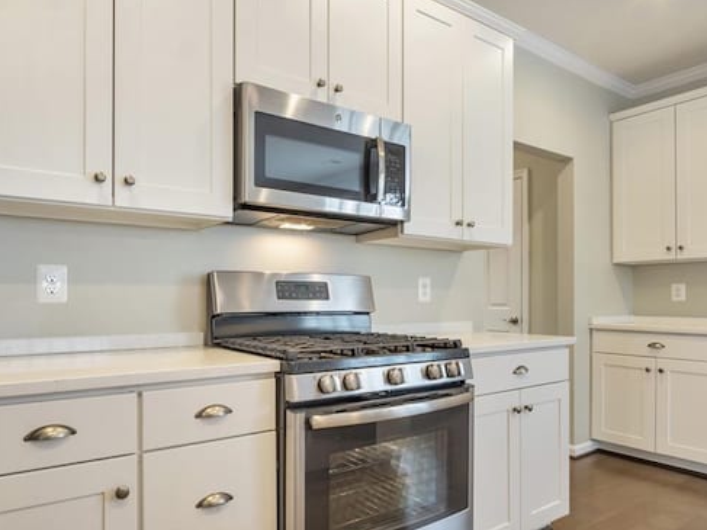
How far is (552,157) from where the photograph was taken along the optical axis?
3624 mm

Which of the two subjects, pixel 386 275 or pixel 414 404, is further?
pixel 386 275

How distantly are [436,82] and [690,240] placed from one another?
2292mm

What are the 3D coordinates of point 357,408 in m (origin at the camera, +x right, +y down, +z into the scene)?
(0.01, 0.43, 1.54)

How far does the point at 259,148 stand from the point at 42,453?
1.09 metres

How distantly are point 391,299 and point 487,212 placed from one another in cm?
62

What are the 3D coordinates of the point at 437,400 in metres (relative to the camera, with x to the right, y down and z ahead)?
(0.28, 0.46, 1.74)

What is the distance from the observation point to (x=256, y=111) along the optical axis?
5.75ft

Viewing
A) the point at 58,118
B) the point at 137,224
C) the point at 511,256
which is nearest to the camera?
the point at 58,118

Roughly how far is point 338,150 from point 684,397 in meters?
2.76

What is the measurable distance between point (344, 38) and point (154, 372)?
4.73 ft

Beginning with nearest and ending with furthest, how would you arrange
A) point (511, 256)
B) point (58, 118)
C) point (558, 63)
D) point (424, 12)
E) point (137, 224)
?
point (58, 118)
point (137, 224)
point (424, 12)
point (558, 63)
point (511, 256)

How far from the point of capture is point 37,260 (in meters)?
1.65

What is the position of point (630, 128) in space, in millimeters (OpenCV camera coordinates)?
(2005, -984, 3826)

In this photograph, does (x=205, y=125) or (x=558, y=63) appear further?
(x=558, y=63)

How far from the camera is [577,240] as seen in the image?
363 cm

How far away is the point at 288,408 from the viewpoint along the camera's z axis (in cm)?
145

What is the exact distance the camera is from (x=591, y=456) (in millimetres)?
3605

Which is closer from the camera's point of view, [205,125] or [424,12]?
[205,125]

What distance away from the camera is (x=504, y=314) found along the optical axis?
13.6ft

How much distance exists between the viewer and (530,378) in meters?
2.24

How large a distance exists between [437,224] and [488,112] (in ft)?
2.15

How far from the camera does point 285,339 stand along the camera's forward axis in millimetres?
1965
